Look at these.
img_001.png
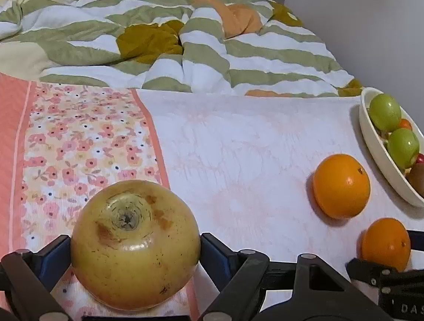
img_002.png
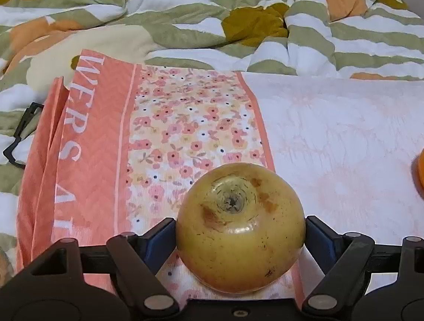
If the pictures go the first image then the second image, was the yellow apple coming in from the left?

yes

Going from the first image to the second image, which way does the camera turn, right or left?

left

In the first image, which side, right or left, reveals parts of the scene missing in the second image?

right

